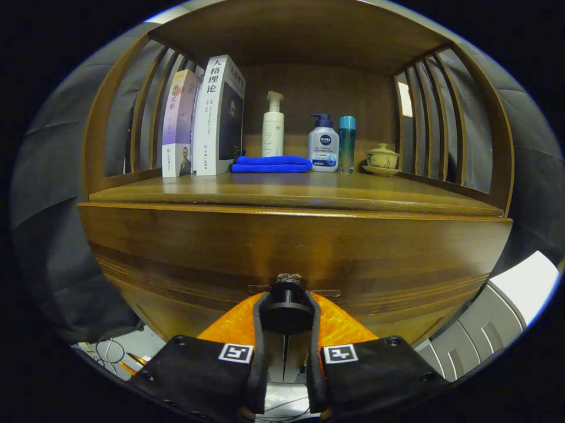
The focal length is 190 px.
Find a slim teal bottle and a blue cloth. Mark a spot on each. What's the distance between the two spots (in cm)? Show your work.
Slim teal bottle: at (346, 121), depth ≈ 32.6 cm
Blue cloth: at (280, 163), depth ≈ 30.7 cm
Difference in the image plane ≈ 17.4 cm
Depth difference = 32.6 - 30.7 = 1.9 cm
Distance = √(difference in the image plane² + depth difference²) = √(17.4² + 1.9²) = 17.5 cm
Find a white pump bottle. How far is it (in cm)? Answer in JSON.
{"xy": [272, 134], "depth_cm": 33.9}
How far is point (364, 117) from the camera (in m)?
0.40
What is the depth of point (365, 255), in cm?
13.5
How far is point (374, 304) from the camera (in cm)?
15.3
